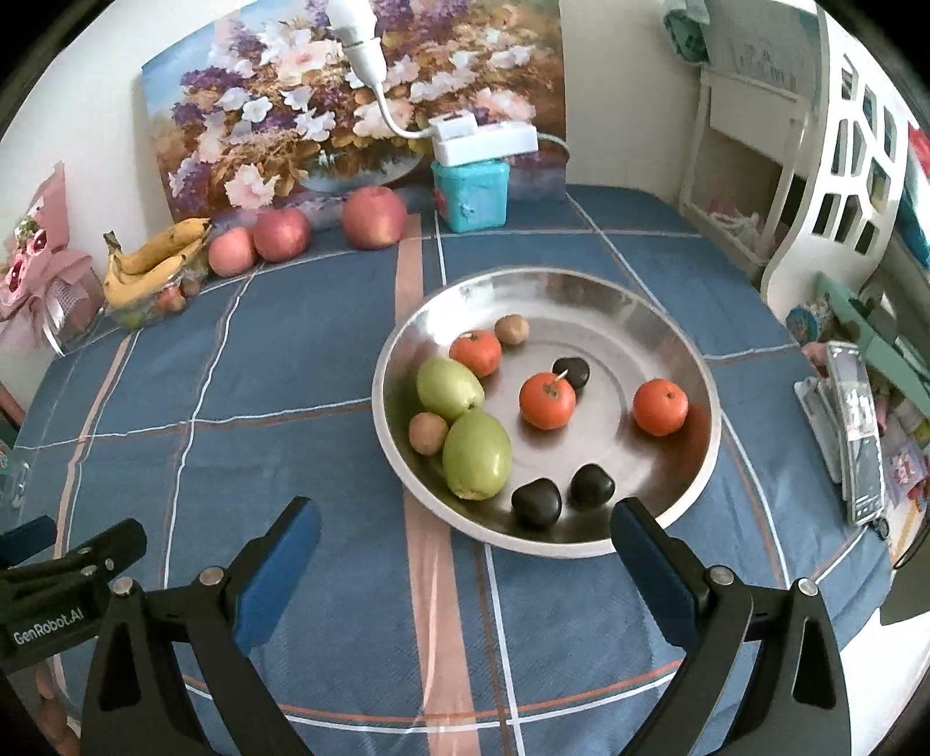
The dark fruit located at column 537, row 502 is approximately 2.6 cm in width.
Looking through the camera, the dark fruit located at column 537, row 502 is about 18.3 cm away.
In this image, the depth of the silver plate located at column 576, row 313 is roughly 29.0 cm.
